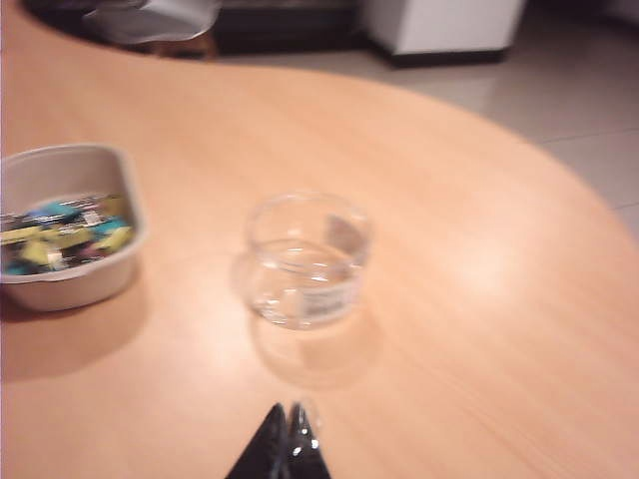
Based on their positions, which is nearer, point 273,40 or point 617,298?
point 617,298

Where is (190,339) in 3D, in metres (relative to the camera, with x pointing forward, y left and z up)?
(0.339, 0.101, -0.076)

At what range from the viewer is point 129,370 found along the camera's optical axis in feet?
1.028

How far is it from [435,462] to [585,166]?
245.6cm

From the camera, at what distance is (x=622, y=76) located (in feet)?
11.780

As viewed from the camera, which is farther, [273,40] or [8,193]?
[273,40]

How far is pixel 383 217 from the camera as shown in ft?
1.609

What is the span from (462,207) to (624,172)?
7.458ft

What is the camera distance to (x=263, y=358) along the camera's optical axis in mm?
332

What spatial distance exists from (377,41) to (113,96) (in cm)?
301.6

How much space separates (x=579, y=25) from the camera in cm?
494.5

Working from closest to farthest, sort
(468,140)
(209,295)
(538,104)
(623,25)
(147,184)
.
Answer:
(209,295), (147,184), (468,140), (538,104), (623,25)

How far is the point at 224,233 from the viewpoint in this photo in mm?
443

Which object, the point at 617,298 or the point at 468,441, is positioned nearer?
the point at 468,441

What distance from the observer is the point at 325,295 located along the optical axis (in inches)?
13.37

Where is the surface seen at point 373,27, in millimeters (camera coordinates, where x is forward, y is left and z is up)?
(3350, -356, 1548)

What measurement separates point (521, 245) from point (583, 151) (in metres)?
2.371

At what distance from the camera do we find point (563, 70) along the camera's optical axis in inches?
140.93

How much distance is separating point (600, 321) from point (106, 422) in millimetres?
393

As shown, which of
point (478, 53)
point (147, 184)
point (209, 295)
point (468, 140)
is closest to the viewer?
point (209, 295)

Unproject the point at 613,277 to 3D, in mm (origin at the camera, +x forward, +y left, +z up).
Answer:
(445, -281, -39)

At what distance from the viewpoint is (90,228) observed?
383 millimetres

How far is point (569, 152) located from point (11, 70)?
250.2cm
